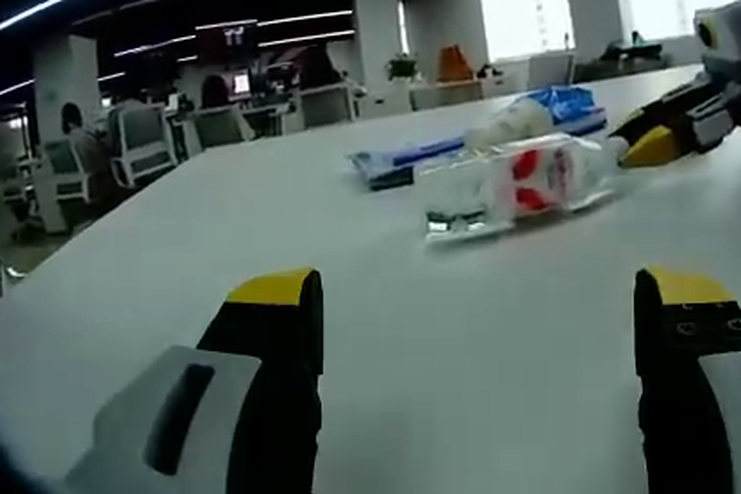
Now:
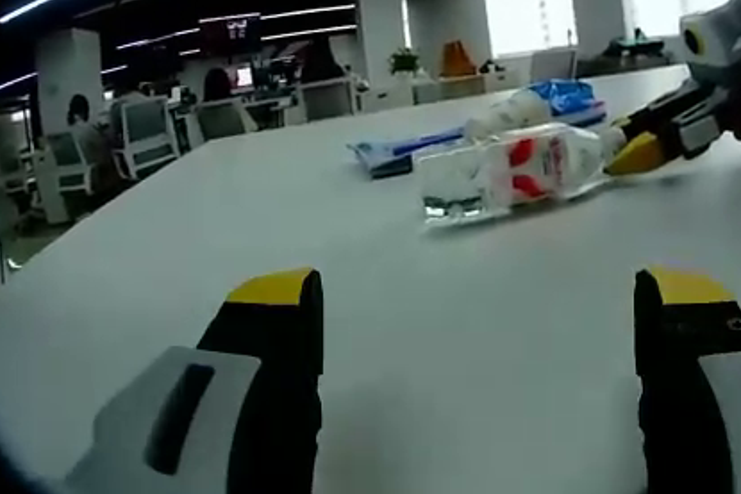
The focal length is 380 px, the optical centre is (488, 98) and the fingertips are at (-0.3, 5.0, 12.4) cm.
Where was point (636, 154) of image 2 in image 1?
[650, 148]
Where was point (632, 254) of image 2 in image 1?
[640, 265]
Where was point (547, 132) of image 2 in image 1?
[550, 144]
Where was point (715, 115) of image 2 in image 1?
[728, 109]
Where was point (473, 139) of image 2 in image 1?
[474, 150]
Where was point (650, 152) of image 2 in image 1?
[665, 145]
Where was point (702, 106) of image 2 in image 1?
[716, 100]
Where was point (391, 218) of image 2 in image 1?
[392, 230]
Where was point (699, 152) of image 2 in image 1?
[711, 147]
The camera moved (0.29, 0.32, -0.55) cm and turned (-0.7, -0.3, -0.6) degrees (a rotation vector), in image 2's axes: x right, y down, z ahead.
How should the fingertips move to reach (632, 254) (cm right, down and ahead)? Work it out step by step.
Match in image 1: (640, 265)
Lens distortion: too large to triangulate
Depth by eye ≈ 19.0 cm
Right of the camera ≈ 8.1 cm
Down from the camera ≈ 8.8 cm
Offset = (right, down, depth) - fingertips = (8.1, 8.8, 19.0) - (-0.3, 5.0, 12.4) = (8.4, 3.8, 6.6) cm
Between the fingers? no
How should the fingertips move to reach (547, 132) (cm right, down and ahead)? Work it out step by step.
Match in image 1: (550, 144)
Lens distortion: small
Without the rotation = (550, 144) rotated by (0.7, 0.3, 0.6) degrees = (551, 140)
Disparity in y = 140 - 132 = 8 px, too small to triangulate
Depth by eye ≈ 28.7 cm
Right of the camera = (x - centre x) × depth / focal length = (547 - 488) × 28.7 / 380 = 4.5 cm
Down from the camera = (y - centre y) × depth / focal length = (132 - 98) × 28.7 / 380 = 2.6 cm
Offset = (right, down, depth) - fingertips = (4.5, 2.6, 28.7) - (-0.3, 5.0, 12.4) = (4.8, -2.4, 16.3) cm
Between the fingers? no
